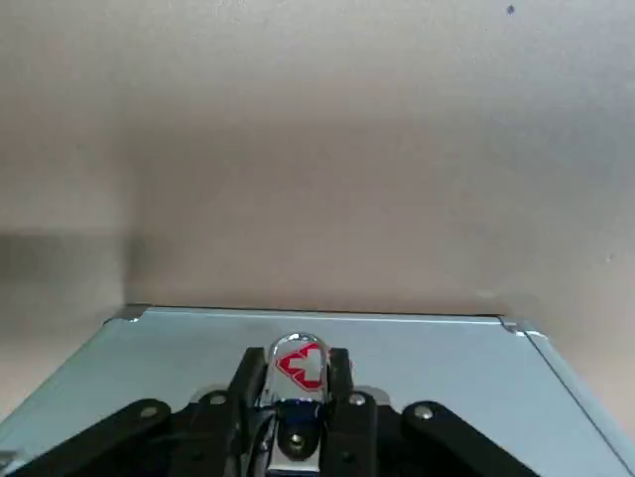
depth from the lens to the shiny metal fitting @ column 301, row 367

Approx. 169 mm.

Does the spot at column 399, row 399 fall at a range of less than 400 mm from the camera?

Yes.

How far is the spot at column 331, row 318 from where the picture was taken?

Approx. 218 mm.

